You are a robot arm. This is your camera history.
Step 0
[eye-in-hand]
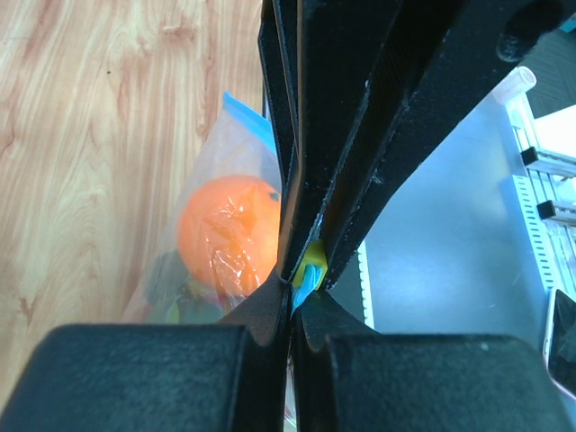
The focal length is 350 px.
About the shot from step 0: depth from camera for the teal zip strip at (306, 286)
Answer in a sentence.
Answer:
The distance between the camera and the teal zip strip at (306, 286) comes out to 104 millimetres.
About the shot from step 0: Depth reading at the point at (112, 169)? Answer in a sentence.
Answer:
The image puts the point at (112, 169) at a depth of 357 millimetres.
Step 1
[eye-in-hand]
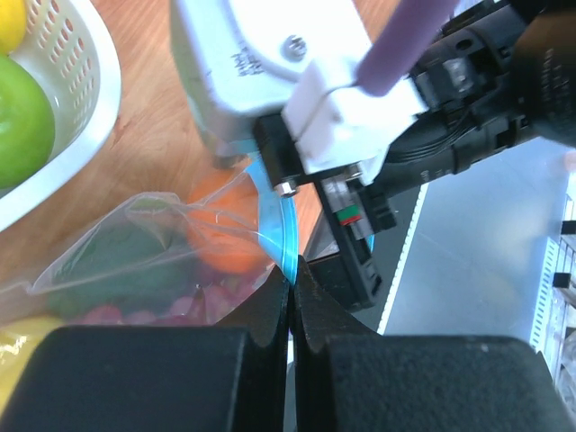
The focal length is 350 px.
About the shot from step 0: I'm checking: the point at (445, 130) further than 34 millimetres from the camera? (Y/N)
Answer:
Y
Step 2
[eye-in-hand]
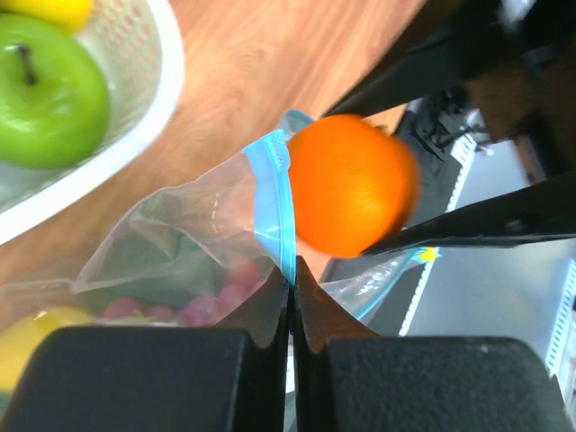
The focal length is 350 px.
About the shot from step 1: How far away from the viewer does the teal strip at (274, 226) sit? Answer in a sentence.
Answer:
The camera depth at the teal strip at (274, 226) is 113 millimetres.
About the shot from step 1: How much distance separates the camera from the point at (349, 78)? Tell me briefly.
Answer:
The depth of the point at (349, 78) is 74 millimetres.
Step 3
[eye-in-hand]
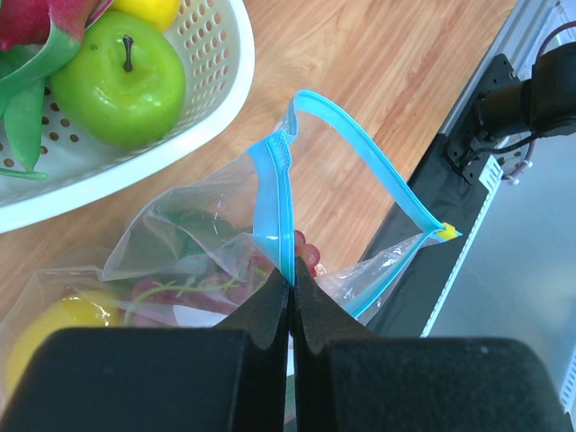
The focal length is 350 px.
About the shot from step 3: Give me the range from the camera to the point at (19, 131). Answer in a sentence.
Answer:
The distance between the lens and the point at (19, 131) is 192 millimetres.
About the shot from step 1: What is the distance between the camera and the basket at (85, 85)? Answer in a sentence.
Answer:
Measured from the camera, the basket at (85, 85) is 221 millimetres away.
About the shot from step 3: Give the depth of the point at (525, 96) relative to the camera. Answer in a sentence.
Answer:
The distance between the lens and the point at (525, 96) is 404 millimetres.
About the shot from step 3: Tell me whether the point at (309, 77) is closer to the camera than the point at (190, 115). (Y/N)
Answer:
N
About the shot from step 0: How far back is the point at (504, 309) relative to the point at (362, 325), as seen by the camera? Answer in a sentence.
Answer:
The front-to-back separation from the point at (362, 325) back to the point at (504, 309) is 424 millimetres.
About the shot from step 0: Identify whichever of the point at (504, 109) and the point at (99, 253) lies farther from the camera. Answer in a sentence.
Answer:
From the camera's viewpoint, the farther of the point at (504, 109) and the point at (99, 253) is the point at (504, 109).
